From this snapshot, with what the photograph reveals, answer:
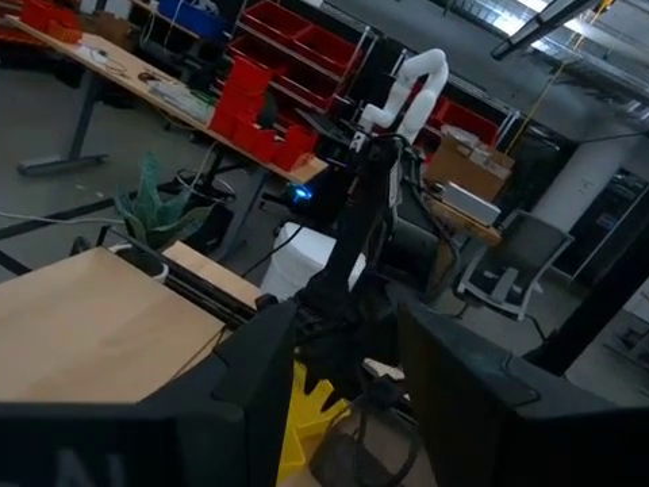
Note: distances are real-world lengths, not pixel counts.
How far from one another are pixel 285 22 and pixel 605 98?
10.951ft

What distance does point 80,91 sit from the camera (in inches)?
105.16

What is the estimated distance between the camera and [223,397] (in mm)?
60

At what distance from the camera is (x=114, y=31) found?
3.749 meters

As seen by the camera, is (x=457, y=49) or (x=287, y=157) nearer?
(x=287, y=157)

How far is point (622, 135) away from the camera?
451.1 cm

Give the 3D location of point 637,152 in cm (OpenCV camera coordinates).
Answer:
(315.9, -92.1, 446.2)

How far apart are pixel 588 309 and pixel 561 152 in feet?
15.326

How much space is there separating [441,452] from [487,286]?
3215 mm

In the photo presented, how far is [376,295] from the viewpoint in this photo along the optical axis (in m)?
0.500

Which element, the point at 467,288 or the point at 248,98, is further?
the point at 467,288

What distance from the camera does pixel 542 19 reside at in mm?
3634

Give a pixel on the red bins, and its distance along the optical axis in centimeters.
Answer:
[244, 95], 216.0 centimeters

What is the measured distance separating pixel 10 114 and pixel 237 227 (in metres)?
1.847

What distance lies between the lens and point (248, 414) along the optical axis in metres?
0.060

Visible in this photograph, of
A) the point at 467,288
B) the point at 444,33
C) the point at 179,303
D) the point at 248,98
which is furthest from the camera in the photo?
the point at 444,33

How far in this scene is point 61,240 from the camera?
7.115ft

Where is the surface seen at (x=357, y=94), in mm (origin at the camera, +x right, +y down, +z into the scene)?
(296, -1349, 3968)
